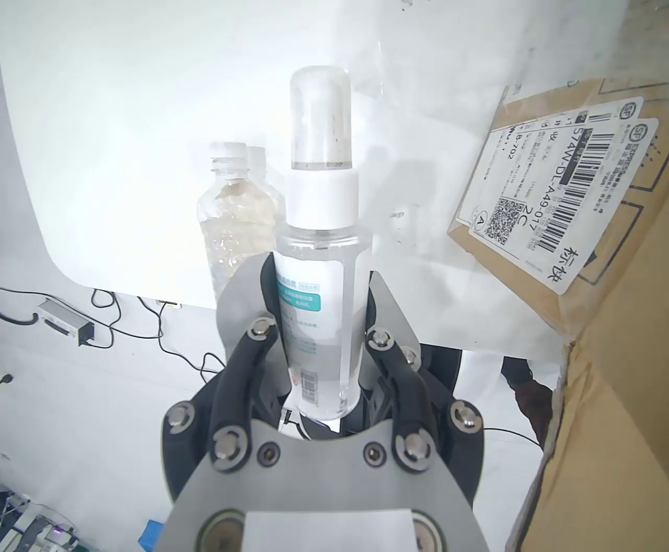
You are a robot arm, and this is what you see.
> Tell me how far into the scene point <385, 376> sits, measured from the camera. I need it in cm. Leave out the unit.
8.0
> What is the true 3D distance from the labelled box wall at <564, 209> to point <201, 301>, in cm? Leave out the unit.
34.1
> Range to point <291, 55>, in cm? Leave out the unit.
19.3
> I need the actual distance from point <223, 12> to point <291, 55>, not the on-screen one. I need it in cm. Leave out the unit.
6.4
> Which is the far one, point <91, 72> or point <337, 265>?
point <91, 72>
> Quick one: depth of the labelled box wall at <564, 209>, in cm? Leave out the unit.
10.0
> Which has the larger depth value, point <223, 12> or point <161, 295>?
point <161, 295>
> How much distance separates the camera from point <201, 301>, in cm? Leave out the unit.
31.3
